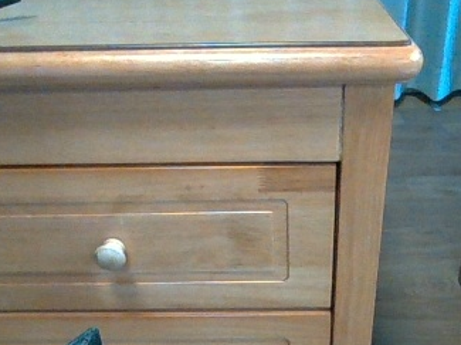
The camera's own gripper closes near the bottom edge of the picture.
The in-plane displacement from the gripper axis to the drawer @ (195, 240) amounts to 8.0 centimeters to the left and 18.5 centimeters down.
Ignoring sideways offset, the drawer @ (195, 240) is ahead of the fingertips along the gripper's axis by 32.4 centimeters.
